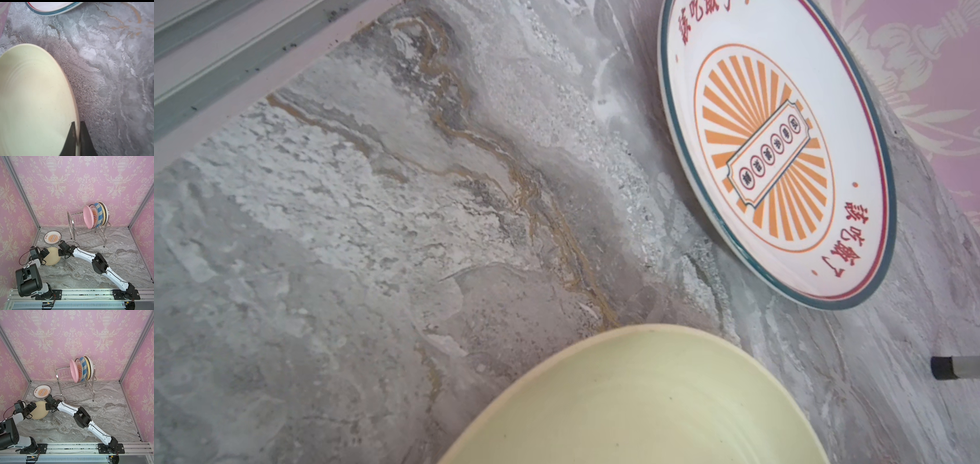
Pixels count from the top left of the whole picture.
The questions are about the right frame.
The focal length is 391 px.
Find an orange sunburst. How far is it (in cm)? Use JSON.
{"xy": [771, 128], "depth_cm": 24.0}
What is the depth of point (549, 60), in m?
0.177
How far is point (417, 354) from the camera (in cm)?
12.8
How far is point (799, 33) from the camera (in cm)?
26.0
